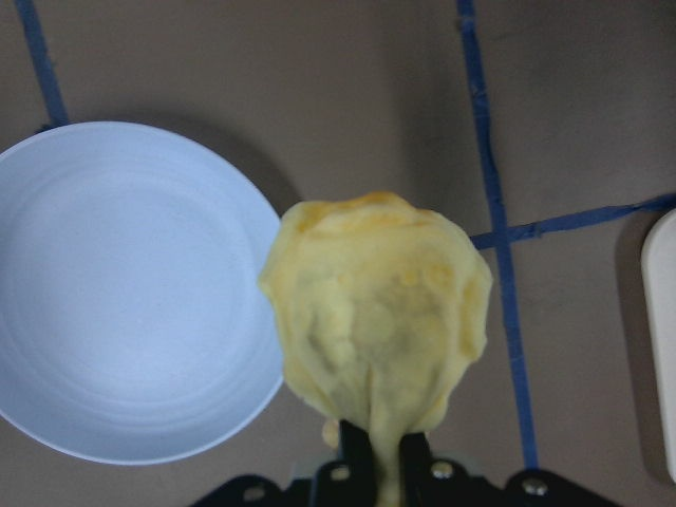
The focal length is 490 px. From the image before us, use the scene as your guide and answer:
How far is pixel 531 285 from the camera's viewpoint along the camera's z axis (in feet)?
1.00

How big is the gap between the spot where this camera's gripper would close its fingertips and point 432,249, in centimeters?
6.2

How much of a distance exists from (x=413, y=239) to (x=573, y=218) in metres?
0.18

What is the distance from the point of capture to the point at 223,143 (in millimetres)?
273

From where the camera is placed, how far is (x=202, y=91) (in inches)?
10.51

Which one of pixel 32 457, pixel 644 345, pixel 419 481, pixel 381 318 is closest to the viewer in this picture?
pixel 419 481

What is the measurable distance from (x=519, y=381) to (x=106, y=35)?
316 mm

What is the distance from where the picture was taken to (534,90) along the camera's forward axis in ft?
0.93

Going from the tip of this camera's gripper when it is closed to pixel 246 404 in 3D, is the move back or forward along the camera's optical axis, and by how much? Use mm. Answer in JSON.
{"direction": "forward", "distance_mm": 124}

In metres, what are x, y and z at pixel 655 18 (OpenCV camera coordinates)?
(0.182, -0.136, 0.281)

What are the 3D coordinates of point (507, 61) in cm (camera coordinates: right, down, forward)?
(9.5, -10.9, 27.9)

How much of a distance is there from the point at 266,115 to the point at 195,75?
43mm

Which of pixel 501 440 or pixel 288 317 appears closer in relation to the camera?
pixel 288 317

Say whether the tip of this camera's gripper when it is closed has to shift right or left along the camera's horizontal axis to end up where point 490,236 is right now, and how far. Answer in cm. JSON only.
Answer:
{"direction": "right", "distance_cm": 7.9}

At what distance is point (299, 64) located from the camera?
0.883 feet

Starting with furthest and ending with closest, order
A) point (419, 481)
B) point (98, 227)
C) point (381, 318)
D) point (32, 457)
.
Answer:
point (32, 457) → point (98, 227) → point (381, 318) → point (419, 481)

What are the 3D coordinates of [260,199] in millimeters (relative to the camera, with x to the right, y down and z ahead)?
(-44, -30, 271)

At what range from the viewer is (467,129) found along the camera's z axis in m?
0.28

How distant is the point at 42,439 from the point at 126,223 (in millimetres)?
129

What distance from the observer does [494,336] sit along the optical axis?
0.31 metres

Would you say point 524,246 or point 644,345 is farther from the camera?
point 644,345

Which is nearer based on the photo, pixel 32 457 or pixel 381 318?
pixel 381 318

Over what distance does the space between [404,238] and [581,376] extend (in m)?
0.23

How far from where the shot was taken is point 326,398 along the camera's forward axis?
0.14 m

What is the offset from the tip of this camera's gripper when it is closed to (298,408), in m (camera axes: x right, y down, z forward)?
(-0.038, 0.039, 0.148)

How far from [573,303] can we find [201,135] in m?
0.25

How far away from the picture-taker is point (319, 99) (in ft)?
0.90
